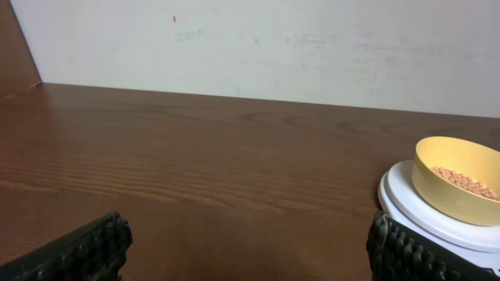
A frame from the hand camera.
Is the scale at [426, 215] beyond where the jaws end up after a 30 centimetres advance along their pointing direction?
no

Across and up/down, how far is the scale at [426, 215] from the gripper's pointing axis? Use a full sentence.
The sideways and vertical offset from the gripper's axis to the scale at [426, 215] is 19.0 centimetres to the right and 12.1 centimetres down.

